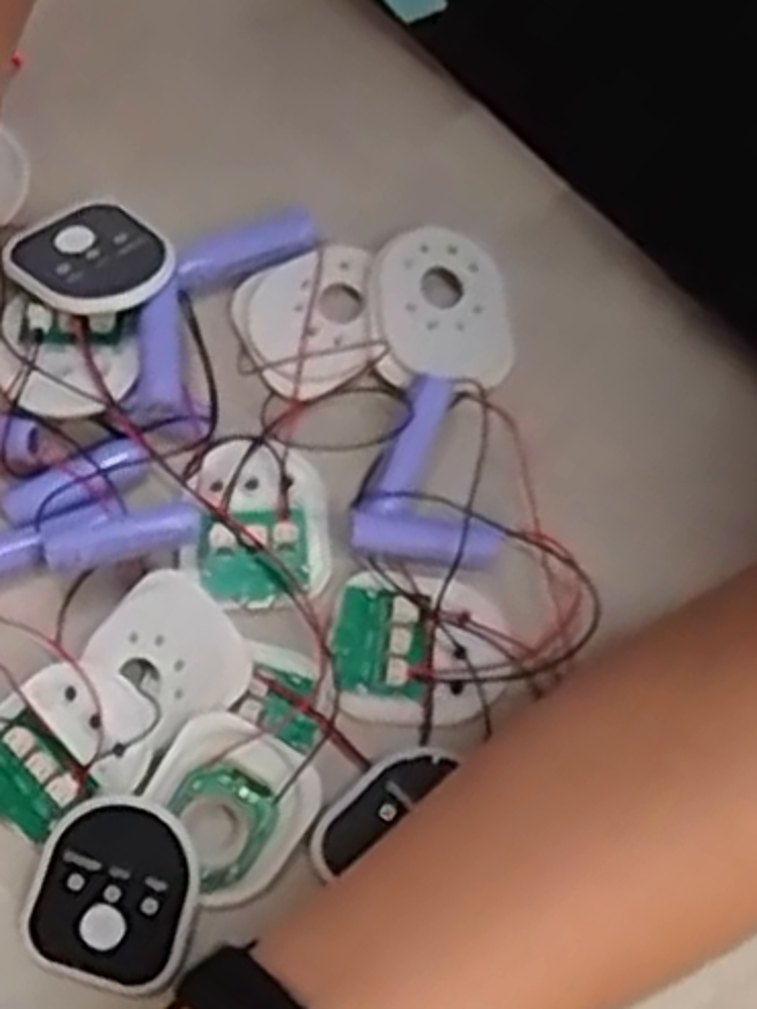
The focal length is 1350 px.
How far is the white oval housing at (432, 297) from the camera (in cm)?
45.4
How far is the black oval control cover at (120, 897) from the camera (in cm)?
41.1
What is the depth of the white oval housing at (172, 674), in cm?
42.3
